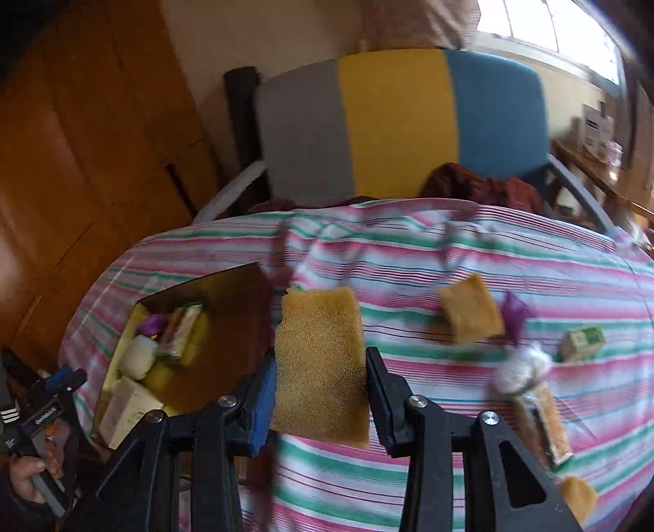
Based on this photo, what's the distance between the point at (366, 131) and the point at (511, 319)?
Options: 1404 millimeters | 428 millimeters | 775 millimeters | 236 millimeters
775 millimeters
How much distance separates the camera from the point at (250, 128)?
Options: 948 millimeters | 1713 millimeters
948 millimeters
More than 800 millimeters between the camera and the point at (193, 314)?
Options: Yes | No
No
I'd like the distance from the camera to the point at (271, 260).
Options: 424 millimeters | 916 millimeters
424 millimeters
Which one is farther, camera-wise: the point at (375, 366) or the point at (403, 310)?
Options: the point at (403, 310) | the point at (375, 366)
the point at (403, 310)
